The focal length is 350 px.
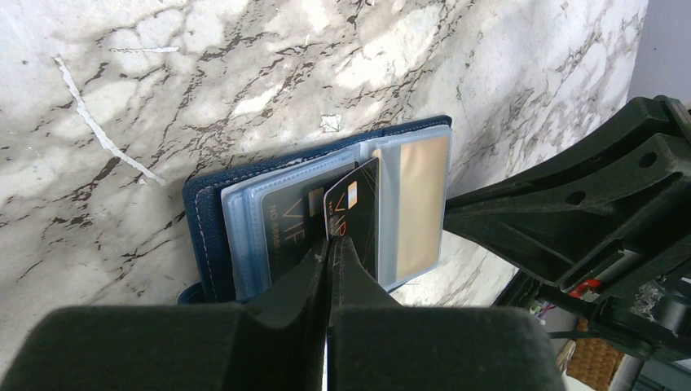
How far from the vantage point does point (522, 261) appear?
21.8cm

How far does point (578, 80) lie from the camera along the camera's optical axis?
13.49 inches

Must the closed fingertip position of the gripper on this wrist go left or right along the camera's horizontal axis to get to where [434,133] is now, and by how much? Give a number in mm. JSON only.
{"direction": "right", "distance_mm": 53}

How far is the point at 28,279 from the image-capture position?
9.9 cm

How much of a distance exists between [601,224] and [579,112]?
253mm

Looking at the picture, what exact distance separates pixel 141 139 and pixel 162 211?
0.082 ft

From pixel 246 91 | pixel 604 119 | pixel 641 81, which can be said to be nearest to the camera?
pixel 246 91

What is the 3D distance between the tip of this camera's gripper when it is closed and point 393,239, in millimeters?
55

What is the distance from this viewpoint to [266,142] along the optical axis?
0.137 m

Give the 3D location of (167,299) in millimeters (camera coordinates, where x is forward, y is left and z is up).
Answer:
(129, 67, -36)

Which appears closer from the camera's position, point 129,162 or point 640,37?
point 129,162

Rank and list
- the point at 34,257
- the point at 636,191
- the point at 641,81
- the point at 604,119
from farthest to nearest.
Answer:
the point at 641,81 > the point at 604,119 > the point at 636,191 > the point at 34,257

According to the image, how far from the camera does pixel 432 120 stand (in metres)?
0.199

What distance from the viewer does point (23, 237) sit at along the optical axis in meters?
0.096

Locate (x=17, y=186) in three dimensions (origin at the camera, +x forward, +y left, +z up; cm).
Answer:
(9.2, 8.7, 0.4)

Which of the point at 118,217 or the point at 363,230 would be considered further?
the point at 363,230

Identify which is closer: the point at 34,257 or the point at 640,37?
the point at 34,257

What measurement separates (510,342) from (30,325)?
13.2 centimetres

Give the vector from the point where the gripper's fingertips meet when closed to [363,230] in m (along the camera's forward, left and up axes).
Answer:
(0.020, -0.014, 0.004)

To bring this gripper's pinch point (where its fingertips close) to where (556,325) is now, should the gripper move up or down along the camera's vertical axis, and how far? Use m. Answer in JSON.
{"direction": "down", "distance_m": 0.176}

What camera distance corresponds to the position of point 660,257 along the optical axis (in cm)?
16.5

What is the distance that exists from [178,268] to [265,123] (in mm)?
62

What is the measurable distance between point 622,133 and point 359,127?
0.422 feet

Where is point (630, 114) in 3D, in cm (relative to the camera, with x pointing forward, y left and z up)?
(17.1, -13.8, 4.2)

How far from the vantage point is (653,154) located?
0.153 meters

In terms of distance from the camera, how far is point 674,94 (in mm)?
490

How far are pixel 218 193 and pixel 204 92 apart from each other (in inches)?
1.34
